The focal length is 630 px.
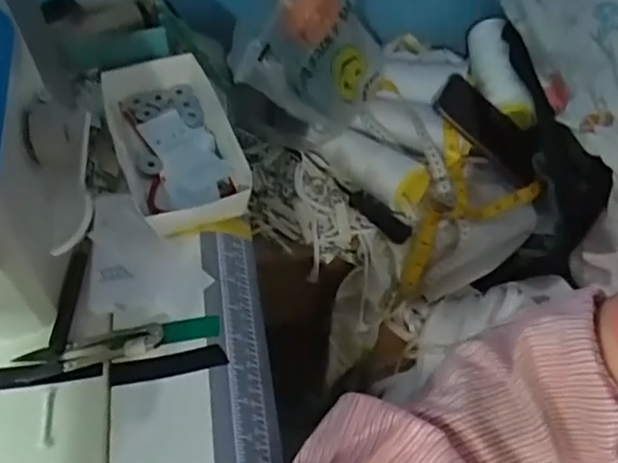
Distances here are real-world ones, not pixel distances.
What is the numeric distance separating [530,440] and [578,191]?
0.493 m

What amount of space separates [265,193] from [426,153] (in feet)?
0.679

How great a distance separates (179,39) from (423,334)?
0.426 m

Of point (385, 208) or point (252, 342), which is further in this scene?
point (385, 208)

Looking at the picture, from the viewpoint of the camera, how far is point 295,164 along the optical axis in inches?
31.10

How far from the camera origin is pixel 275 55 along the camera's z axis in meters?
0.652

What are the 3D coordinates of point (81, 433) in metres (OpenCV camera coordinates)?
(-0.146, 0.130, 0.406)

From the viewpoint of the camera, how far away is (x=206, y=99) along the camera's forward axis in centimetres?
57.5

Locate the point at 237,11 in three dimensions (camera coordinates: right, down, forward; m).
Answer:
(-0.093, -0.284, 0.816)

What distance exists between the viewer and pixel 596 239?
77.2cm

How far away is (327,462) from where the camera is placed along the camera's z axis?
35.2cm

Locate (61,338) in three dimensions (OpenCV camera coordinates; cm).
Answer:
(-17.4, 7.5, 44.4)

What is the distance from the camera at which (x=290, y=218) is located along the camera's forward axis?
744mm

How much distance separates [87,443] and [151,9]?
1.411 ft

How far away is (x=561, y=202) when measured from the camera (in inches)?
29.98

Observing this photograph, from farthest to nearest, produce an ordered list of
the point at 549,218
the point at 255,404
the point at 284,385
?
the point at 284,385
the point at 549,218
the point at 255,404

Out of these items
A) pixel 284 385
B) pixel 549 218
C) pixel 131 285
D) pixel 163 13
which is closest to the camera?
pixel 131 285

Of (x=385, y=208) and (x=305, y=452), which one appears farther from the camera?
(x=385, y=208)

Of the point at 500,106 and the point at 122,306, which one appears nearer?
the point at 122,306

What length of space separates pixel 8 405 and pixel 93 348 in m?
0.064

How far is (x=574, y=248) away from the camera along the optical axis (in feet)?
2.538

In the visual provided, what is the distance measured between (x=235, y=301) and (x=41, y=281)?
0.138m

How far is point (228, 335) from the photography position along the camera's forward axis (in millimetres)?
455
